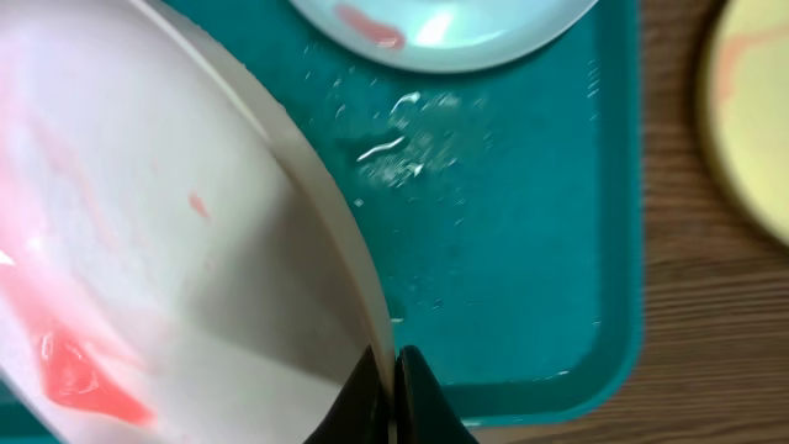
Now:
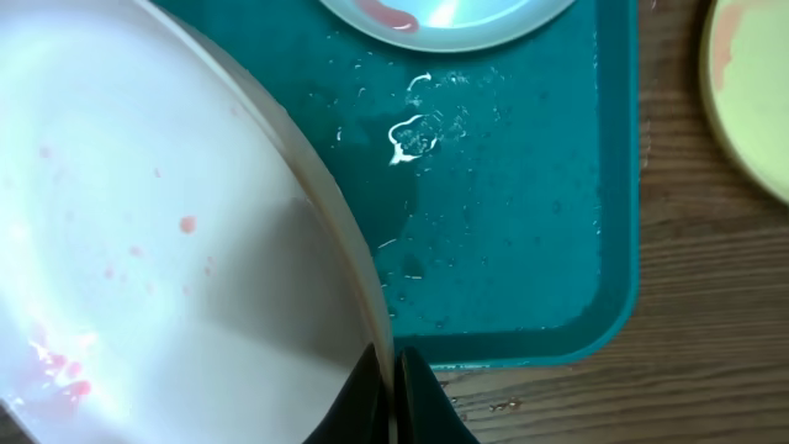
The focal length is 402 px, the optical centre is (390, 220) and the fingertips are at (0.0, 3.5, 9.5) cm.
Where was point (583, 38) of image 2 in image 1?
[579, 65]
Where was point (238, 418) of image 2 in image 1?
out of view
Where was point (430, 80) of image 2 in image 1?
[417, 102]
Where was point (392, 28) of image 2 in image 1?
[376, 44]
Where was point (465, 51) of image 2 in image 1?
[455, 72]
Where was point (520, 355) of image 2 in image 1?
[513, 412]
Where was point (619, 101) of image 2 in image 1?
[618, 133]
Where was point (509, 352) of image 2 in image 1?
[501, 407]
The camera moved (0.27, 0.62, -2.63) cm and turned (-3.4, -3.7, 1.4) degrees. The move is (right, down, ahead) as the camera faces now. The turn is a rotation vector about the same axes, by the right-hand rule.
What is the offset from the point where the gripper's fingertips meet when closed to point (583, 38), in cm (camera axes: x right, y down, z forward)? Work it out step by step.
In image 1: (579, 65)
Lens distortion: small
Corrected for the turn = (579, 65) rotated by (3.4, 3.7, -1.4) degrees = (613, 26)
Disparity in x = 613 - 583 = 30 px
Pixels from centre = 613 - 390 = 223 px
Depth = (focal length * move right - pixels from centre * move ahead) / disparity = (402 * 0.27 - 223 * (-2.63)) / 30 = (108.54 - (-586.49)) / 30 = 695.03 / 30 = 23.2 cm
Right of the camera ~ 11.3 cm
Down from the camera ~ -10.6 cm
Offset = (right, down, depth) - fingertips = (11.3, -10.6, 23.2) - (0.0, 3.5, 9.5) = (11.3, -14.1, 13.7) cm
Between the fingers? no
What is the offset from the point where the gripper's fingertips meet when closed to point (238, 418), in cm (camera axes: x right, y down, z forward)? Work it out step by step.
In image 1: out of view, so can't triangulate
Estimated depth ~ 13.5 cm
Right of the camera = (x - centre x) * depth / focal length = (238 - 390) * 13.5 / 402 = -5.1 cm
Down from the camera = (y - centre y) * depth / focal length = (418 - 220) * 13.5 / 402 = 6.6 cm
Offset = (right, down, depth) - fingertips = (-5.1, 6.6, 13.5) - (0.0, 3.5, 9.5) = (-5.1, 3.1, 4.0) cm
Between the fingers? no
